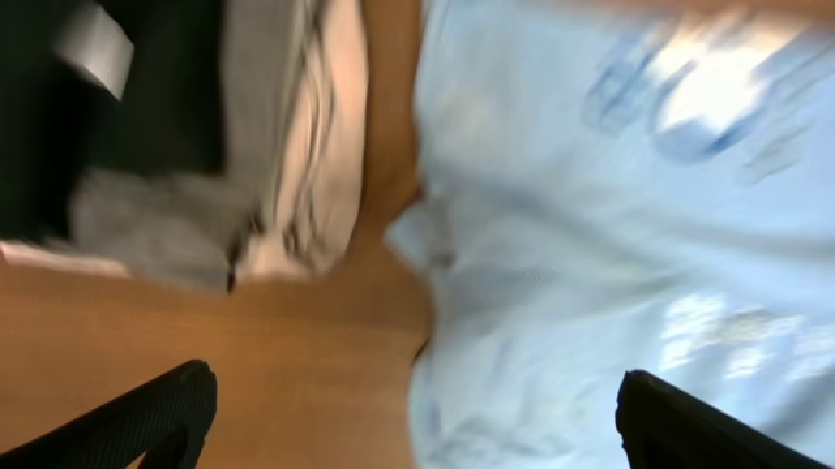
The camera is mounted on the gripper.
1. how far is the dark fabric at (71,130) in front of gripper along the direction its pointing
0.122 m
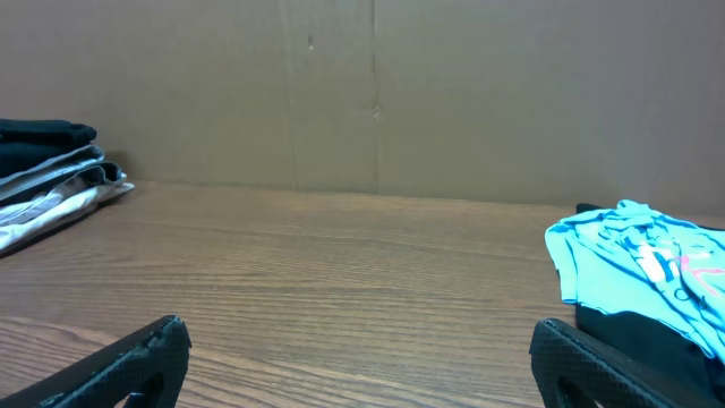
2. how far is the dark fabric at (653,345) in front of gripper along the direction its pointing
0.161 m
